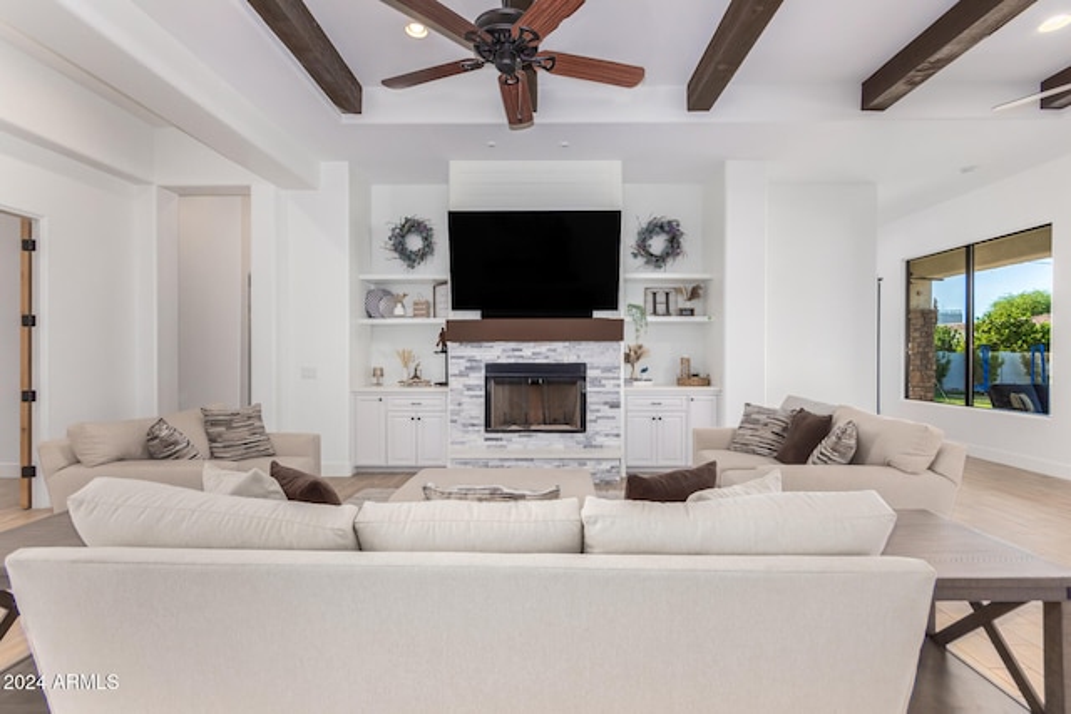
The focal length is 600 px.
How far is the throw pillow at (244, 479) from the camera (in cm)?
187.8
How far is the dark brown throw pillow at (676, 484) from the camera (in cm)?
187.7
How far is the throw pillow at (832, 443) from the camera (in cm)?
335.1
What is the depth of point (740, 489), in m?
1.877
